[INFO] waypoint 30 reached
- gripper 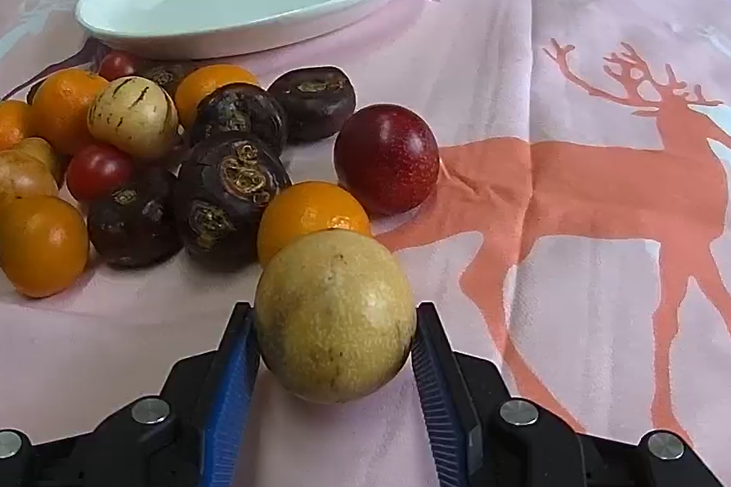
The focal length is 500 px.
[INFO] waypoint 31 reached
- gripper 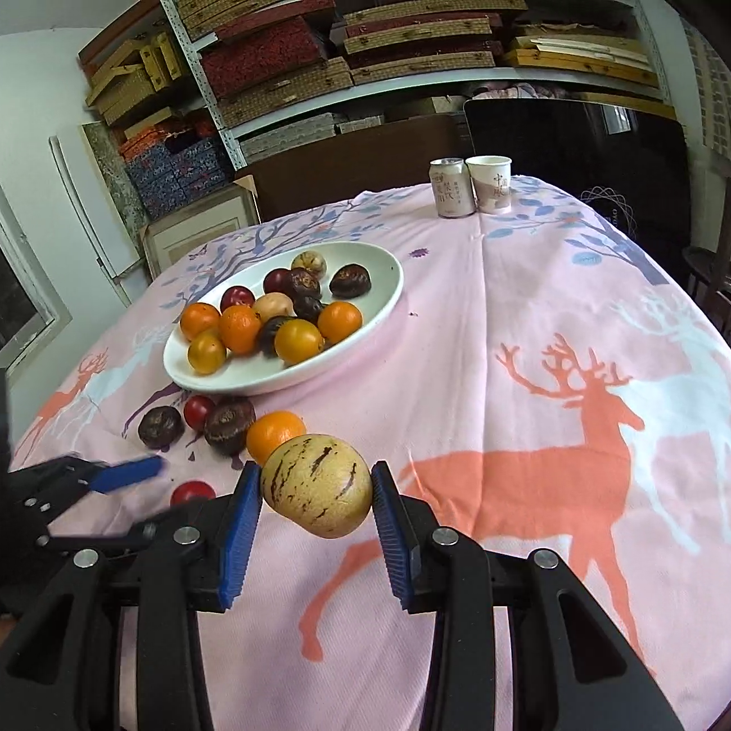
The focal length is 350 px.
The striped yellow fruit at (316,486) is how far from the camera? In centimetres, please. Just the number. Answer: 10.6
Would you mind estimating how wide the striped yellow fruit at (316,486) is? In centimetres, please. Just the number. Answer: 3.9
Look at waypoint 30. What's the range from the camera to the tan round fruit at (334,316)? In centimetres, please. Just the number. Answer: 9.6
